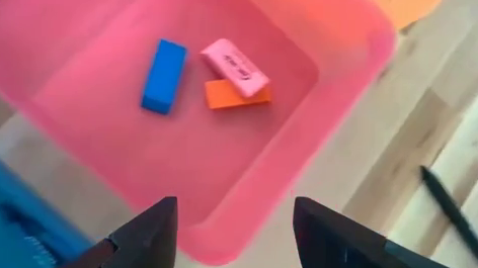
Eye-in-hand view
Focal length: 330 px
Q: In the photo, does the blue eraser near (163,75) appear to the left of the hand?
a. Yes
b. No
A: a
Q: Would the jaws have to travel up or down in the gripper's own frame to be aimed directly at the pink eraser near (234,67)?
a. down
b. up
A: b
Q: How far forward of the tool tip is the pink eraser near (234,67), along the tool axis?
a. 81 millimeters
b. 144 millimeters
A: b
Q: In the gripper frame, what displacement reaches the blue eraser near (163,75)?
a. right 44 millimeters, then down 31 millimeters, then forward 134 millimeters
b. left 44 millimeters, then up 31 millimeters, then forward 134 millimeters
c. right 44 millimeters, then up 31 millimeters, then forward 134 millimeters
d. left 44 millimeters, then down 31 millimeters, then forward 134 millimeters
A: b
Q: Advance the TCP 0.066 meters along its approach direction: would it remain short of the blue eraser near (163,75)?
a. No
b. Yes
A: b
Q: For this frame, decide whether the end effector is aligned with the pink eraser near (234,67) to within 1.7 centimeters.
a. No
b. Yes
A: a
